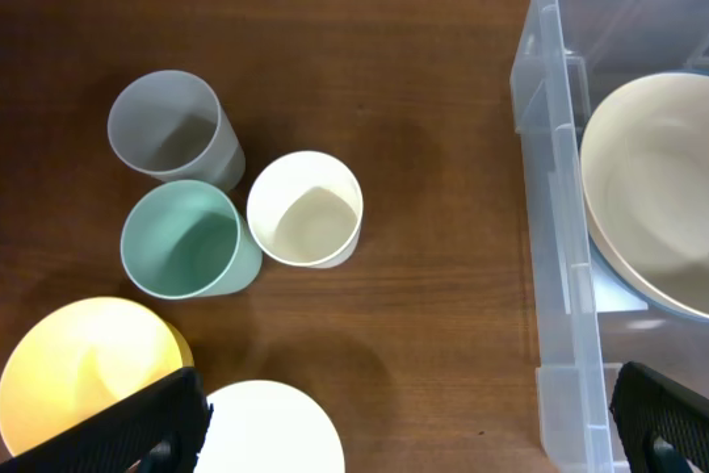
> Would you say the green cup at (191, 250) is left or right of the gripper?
Left, I think.
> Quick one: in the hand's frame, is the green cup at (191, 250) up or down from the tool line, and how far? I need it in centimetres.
The gripper's vertical error to the green cup at (191, 250), expressed in its own frame, is 8.6 centimetres down.
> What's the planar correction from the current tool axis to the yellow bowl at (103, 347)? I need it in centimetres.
To center the yellow bowl at (103, 347) on the tool axis, the gripper moves 24.3 centimetres left and 14.9 centimetres down.
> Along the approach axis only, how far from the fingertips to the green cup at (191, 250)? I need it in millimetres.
Approximately 230 millimetres.
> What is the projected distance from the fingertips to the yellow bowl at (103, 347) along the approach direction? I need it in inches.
Looks like 7.3 inches.
